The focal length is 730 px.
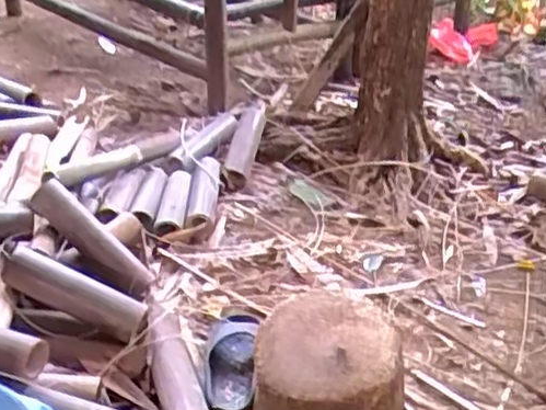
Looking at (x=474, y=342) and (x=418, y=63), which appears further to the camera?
(x=418, y=63)

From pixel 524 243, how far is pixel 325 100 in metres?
0.928

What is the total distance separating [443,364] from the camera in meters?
1.440

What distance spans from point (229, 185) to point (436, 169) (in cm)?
60.9

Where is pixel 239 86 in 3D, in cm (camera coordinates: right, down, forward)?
(-12.1, -42.3, 259.0)

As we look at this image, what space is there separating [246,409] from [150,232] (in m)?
0.578

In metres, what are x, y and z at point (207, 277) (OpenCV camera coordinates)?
(-0.150, 0.167, 1.666)

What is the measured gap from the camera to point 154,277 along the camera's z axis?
158.3cm

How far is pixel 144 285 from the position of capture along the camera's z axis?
1.568 metres

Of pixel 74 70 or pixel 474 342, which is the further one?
pixel 74 70

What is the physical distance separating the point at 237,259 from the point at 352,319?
52.2 cm

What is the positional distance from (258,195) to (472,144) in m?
0.784

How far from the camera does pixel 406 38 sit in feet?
5.817

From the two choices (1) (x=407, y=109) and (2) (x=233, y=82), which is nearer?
(1) (x=407, y=109)

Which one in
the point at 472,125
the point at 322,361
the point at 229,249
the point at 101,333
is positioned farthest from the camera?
the point at 472,125

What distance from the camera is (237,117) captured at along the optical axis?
228.5cm

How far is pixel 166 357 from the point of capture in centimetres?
136.3

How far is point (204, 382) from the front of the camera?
1348mm

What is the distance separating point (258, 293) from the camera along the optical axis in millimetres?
1605

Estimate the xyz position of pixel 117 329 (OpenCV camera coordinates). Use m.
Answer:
(-0.294, 0.235, 1.382)

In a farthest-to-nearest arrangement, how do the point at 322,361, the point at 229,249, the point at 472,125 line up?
the point at 472,125
the point at 229,249
the point at 322,361

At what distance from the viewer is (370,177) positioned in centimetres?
192.7

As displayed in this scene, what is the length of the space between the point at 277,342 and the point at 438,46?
1907 millimetres
